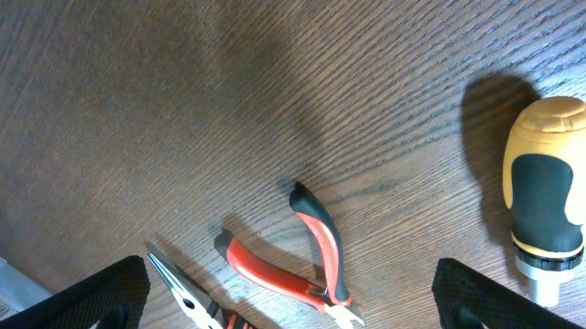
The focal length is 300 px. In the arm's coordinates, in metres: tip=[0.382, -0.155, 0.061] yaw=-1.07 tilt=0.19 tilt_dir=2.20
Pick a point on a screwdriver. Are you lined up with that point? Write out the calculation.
Screwdriver: at (544, 164)
Going straight down, the gripper lands at: (315, 173)
Error right in the picture: about 0.086 m
Error up in the picture: about 0.027 m
Picture right, in the arm's axes = (cos(yaw), sin(yaw)) = (cos(-1.07), sin(-1.07)) = (0.480, -0.877)
Picture up, in the arm's axes = (-sin(yaw), cos(yaw)) = (0.877, 0.480)
Move = error right * picture right + error up * picture up = 0.086 * (0.480, -0.877) + 0.027 * (0.877, 0.480) = (0.065, -0.062) m
Goal = tip + move = (0.382, -0.155) + (0.065, -0.062) = (0.447, -0.217) m
Length of the move = sqrt(0.065^2 + (-0.062)^2) = 0.090 m
Lined up (within 0.02 m)? 0.090 >= 0.02, so no
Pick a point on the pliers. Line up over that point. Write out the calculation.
Pliers: at (330, 300)
Going straight down, the gripper lands at: (315, 173)
Error right in the picture: about 0.014 m
Error up in the picture: about -0.080 m
Picture right, in the arm's axes = (cos(yaw), sin(yaw)) = (cos(-1.07), sin(-1.07)) = (0.480, -0.877)
Picture up, in the arm's axes = (-sin(yaw), cos(yaw)) = (0.877, 0.480)
Move = error right * picture right + error up * picture up = 0.014 * (0.480, -0.877) + (-0.080) * (0.877, 0.480) = (-0.063, -0.051) m
Goal = tip + move = (0.382, -0.155) + (-0.063, -0.051) = (0.319, -0.206) m
Length of the move = sqrt((-0.063)^2 + (-0.051)^2) = 0.081 m
Already lined up (within 0.02 m)? 0.081 >= 0.02, so no
